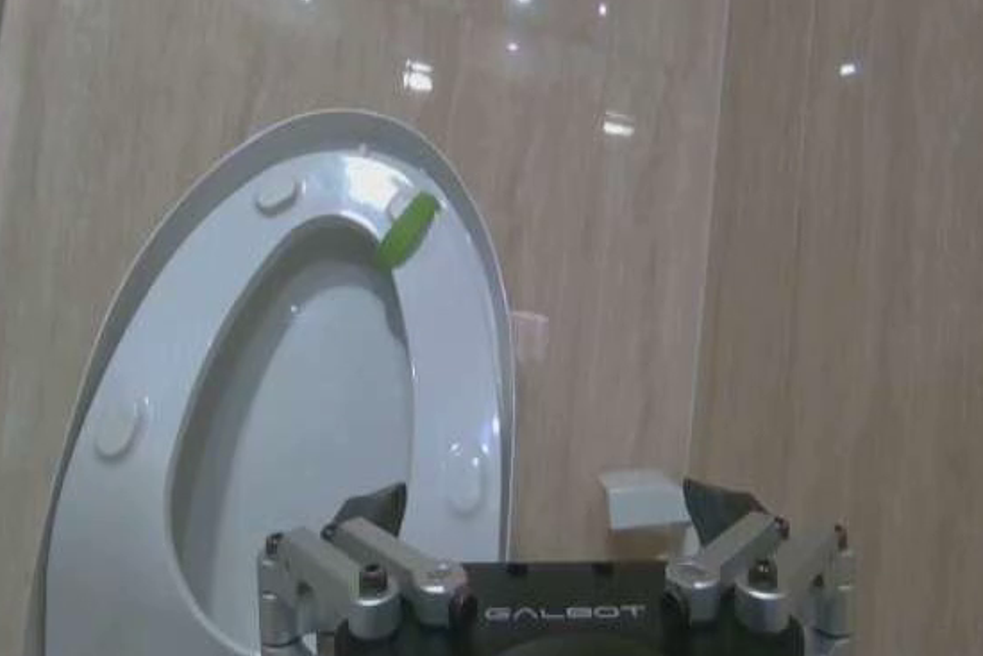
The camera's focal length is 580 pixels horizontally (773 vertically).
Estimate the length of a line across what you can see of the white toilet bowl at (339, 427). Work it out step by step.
True size ≈ 37.6 cm
Edge pixels: (72, 427), (512, 427)
Apparent size = 512 − 72 = 440 px
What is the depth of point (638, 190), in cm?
85.1
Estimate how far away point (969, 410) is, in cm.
40.0
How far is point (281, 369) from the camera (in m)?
0.575
